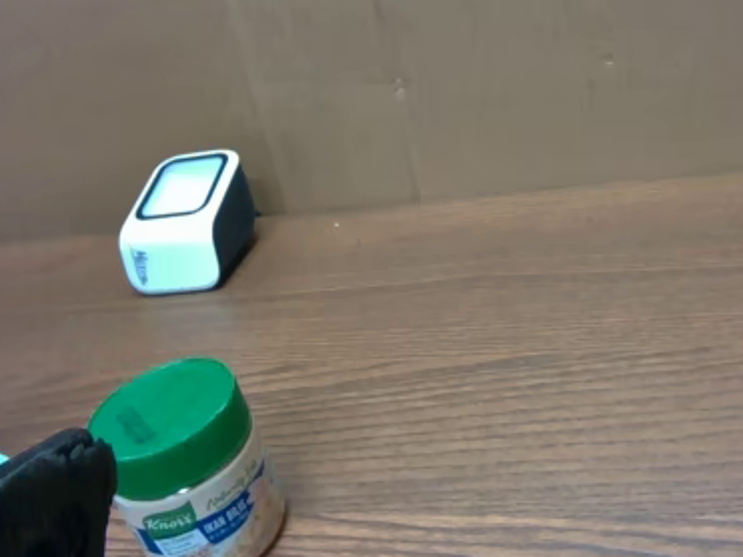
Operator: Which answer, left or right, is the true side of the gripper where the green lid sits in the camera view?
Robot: left
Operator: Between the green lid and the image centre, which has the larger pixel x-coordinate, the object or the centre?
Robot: the centre
